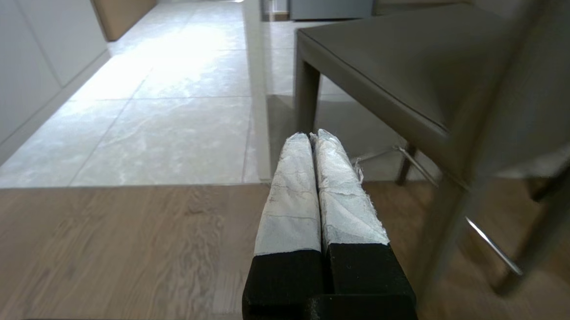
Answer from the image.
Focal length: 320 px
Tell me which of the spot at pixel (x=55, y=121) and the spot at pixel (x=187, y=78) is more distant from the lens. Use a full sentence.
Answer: Seen from the camera, of the spot at pixel (x=55, y=121) and the spot at pixel (x=187, y=78) the further one is the spot at pixel (x=187, y=78).
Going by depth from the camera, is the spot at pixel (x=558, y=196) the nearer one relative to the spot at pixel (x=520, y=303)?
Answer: yes
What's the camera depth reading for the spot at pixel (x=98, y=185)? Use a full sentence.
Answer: The camera sees the spot at pixel (x=98, y=185) at a depth of 1.09m.
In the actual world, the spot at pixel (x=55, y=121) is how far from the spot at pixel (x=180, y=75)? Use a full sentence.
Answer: The spot at pixel (x=55, y=121) and the spot at pixel (x=180, y=75) sit about 0.64m from each other.
